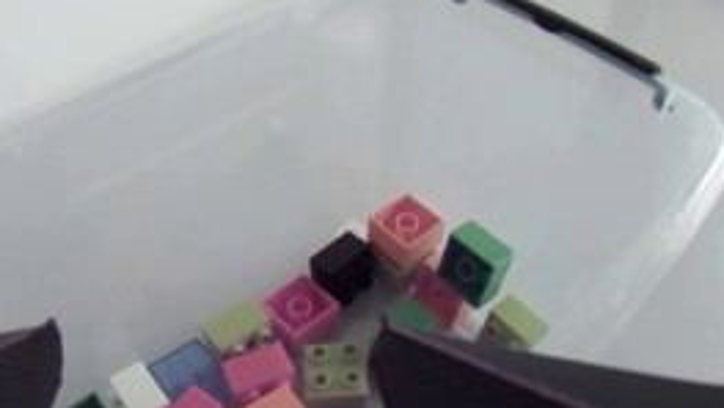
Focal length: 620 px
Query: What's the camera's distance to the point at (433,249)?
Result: The point at (433,249) appears at a camera distance of 35.3 cm.
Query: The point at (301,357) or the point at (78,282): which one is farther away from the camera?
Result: In terms of distance to the camera, between the point at (301,357) and the point at (78,282) the larger belongs to the point at (301,357).
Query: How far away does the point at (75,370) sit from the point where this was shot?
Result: The point at (75,370) appears at a camera distance of 26.3 cm.
